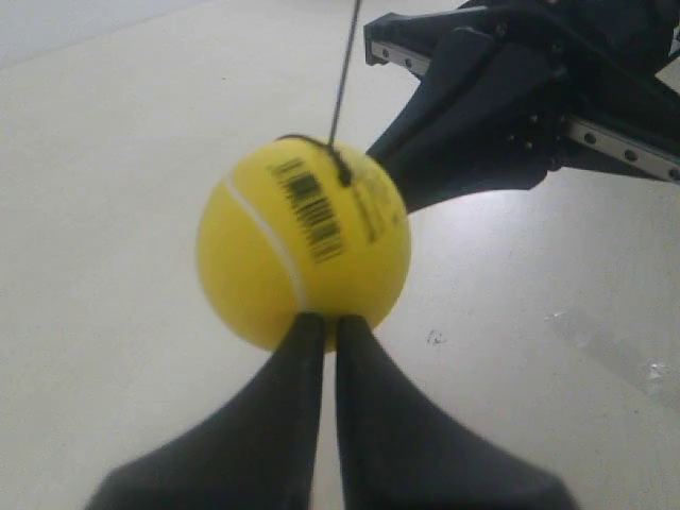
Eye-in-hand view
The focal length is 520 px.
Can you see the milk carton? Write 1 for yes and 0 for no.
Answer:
0
